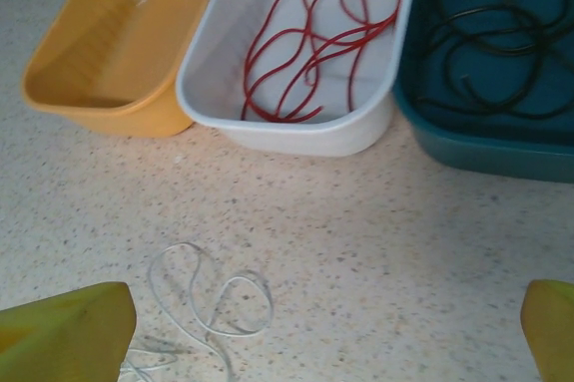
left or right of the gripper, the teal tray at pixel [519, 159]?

right

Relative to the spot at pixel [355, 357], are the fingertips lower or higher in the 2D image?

higher

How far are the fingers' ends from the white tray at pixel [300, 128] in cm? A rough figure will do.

15

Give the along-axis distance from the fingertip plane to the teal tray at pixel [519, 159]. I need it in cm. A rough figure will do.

12

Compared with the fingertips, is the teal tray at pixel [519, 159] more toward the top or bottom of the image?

top

